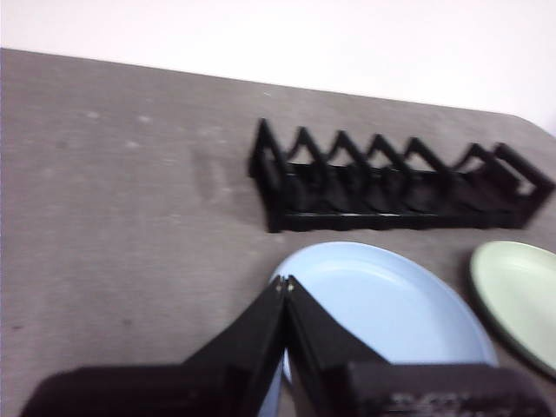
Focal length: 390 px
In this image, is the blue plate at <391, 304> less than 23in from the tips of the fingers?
yes
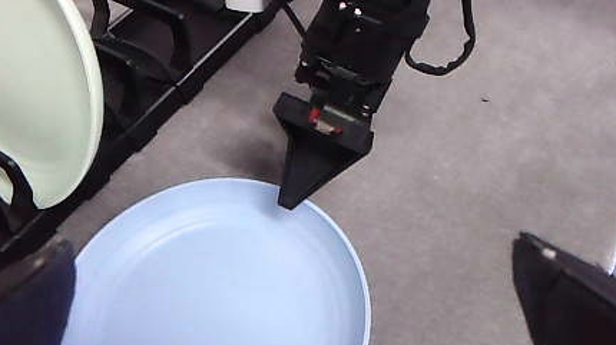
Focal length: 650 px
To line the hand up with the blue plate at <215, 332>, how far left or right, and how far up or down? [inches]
left by 2in, then down by 8in
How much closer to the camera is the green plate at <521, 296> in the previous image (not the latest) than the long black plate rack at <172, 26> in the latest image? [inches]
3in
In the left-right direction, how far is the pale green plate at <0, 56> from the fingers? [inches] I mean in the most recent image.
left by 8in
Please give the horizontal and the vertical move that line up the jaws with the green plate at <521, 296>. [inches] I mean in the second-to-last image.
right by 11in, then down by 7in
